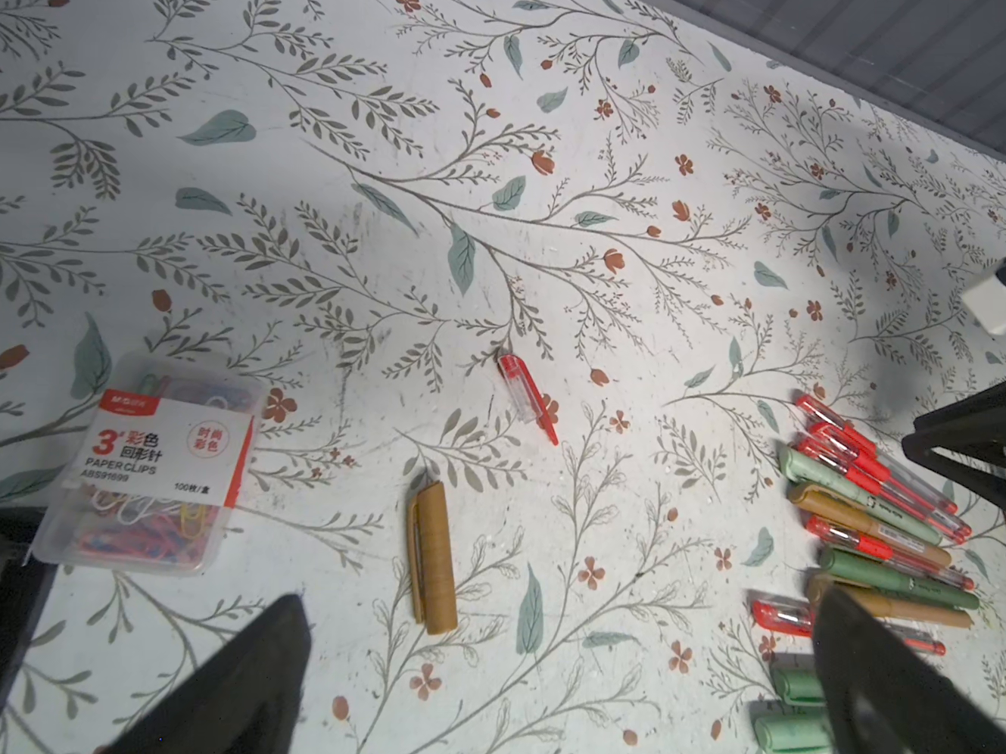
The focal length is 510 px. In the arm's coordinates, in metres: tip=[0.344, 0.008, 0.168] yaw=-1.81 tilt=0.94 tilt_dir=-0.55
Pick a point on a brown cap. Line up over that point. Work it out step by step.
Brown cap: at (435, 560)
Going straight down, the gripper lands at: (428, 588)
Offset right in the image ≈ 0.002 m
Offset up in the image ≈ 0.011 m
Image right, in the arm's axes = (cos(yaw), sin(yaw)) = (cos(-1.81), sin(-1.81)) = (-0.237, -0.972)
Image up, in the arm's axes = (-sin(yaw), cos(yaw)) = (0.972, -0.237)
Move = offset right × image right + offset up × image up = 0.002 × (-0.237, -0.972) + 0.011 × (0.972, -0.237) = (0.010, -0.005) m
Goal = tip + move = (0.344, 0.008) + (0.010, -0.005) = (0.354, 0.003) m
Distance to move = √(0.010² + (-0.005)²) = 0.011 m
Lined up before the move (within 0.02 m)? 0.011 < 0.02, so yes
